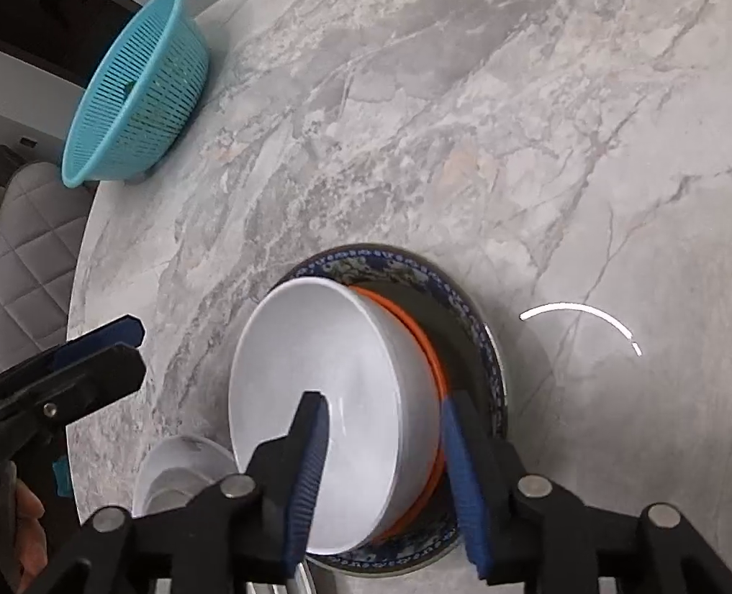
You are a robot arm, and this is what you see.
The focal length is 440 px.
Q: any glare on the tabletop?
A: yes, a bright curved reflection on the right
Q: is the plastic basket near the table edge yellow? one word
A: Turquoise
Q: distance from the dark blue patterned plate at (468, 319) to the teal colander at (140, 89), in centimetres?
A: 35.5
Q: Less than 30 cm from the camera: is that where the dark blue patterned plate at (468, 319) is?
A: yes
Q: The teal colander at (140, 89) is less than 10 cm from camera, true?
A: no
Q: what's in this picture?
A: A gripper's jaws are around a white bowl stacked with something orange on a blue-patterned dish, on a grey marbled table with a plastic basket near the edge.
